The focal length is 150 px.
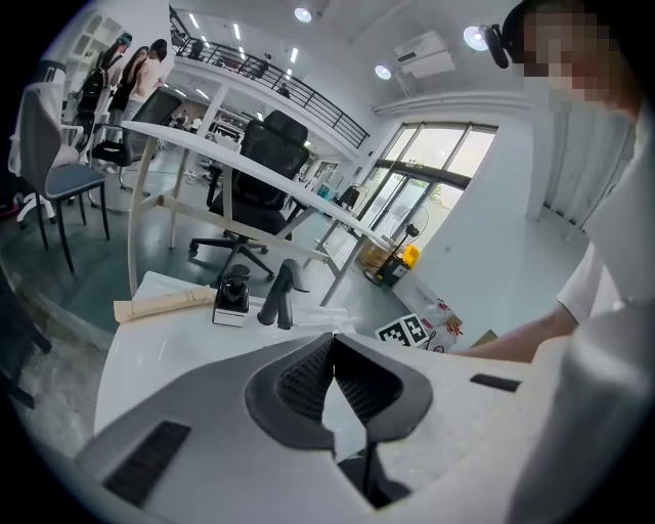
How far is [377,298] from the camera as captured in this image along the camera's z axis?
2.13 meters

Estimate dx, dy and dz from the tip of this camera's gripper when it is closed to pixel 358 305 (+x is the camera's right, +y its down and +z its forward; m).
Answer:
(0.331, 0.507, 1.649)

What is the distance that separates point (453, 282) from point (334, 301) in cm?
193.7

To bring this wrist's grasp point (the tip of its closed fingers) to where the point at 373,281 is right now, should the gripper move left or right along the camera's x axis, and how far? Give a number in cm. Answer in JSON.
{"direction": "right", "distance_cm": 70.7}

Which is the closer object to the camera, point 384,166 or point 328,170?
point 384,166

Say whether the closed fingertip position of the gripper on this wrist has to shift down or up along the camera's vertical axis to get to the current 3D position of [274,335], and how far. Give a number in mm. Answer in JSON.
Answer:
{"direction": "down", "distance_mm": 132}

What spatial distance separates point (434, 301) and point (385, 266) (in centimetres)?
98.3

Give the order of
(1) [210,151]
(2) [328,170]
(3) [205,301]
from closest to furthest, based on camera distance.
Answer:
1. (3) [205,301]
2. (1) [210,151]
3. (2) [328,170]

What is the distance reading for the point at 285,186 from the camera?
17.83 inches

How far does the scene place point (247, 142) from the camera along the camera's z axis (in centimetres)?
83.0

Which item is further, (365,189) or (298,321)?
(365,189)

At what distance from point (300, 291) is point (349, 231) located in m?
4.59

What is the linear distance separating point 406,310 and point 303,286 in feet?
8.55

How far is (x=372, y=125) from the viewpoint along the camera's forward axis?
4627 mm

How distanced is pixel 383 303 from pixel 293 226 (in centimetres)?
181.8

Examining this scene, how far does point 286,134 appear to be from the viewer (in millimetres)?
917

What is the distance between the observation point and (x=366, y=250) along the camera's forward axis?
9.308ft

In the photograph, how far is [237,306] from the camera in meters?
0.27

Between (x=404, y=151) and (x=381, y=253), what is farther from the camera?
(x=404, y=151)

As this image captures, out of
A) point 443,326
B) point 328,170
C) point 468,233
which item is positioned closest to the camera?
point 443,326

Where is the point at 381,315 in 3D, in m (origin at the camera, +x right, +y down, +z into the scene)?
(0.644, 0.725, 1.820)

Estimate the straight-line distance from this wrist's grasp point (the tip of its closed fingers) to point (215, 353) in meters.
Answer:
0.28

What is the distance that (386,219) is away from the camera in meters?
3.76

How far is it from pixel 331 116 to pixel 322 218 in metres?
3.73

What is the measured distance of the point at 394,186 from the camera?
12.592ft

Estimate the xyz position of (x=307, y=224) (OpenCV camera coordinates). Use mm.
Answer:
(-451, -677, 3052)

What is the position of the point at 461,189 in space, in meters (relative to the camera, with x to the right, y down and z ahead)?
(2.616, -1.366, 2.384)
